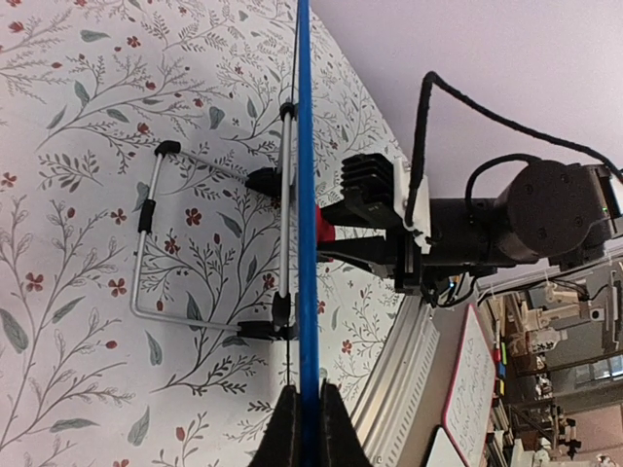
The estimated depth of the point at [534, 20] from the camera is 0.46 m.
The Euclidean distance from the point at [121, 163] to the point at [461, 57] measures 0.66 m.
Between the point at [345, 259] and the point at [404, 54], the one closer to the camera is the point at [345, 259].
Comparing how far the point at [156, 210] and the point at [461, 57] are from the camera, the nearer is the point at [156, 210].
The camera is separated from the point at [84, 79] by 0.23 m.
